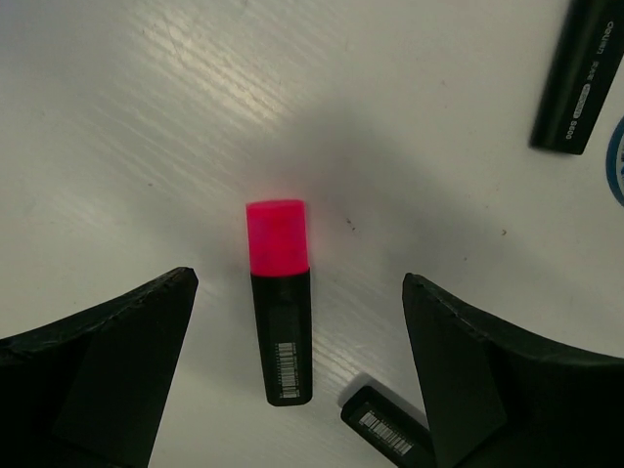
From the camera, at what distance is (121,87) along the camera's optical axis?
165 millimetres

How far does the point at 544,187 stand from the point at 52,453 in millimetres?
210

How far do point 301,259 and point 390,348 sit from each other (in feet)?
0.238

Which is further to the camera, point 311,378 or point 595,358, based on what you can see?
point 311,378

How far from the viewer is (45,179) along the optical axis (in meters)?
0.171

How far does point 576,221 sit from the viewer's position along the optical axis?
7.52 inches

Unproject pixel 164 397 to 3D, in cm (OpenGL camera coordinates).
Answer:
(-4.8, -5.3, -12.3)

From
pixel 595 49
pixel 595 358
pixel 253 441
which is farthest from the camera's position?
pixel 253 441

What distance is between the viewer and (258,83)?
168mm

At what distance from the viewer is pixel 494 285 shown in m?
0.197

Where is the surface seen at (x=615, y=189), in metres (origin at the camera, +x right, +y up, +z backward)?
(0.149, 0.022, -0.187)

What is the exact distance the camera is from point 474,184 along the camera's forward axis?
0.184m

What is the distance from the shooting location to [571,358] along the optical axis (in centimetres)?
6.7

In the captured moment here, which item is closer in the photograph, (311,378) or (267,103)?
(267,103)

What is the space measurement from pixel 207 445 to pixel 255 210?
137 millimetres

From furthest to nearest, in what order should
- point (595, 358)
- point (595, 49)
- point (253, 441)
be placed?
point (253, 441) > point (595, 49) > point (595, 358)

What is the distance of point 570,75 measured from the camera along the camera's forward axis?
164mm

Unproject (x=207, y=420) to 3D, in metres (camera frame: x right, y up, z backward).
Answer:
(-0.056, -0.101, -0.205)

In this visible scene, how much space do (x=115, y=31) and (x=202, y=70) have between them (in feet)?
0.126

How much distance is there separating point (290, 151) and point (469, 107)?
85 millimetres

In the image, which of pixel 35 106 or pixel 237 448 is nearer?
pixel 35 106

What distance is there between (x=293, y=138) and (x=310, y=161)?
13mm

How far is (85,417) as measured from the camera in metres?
0.081
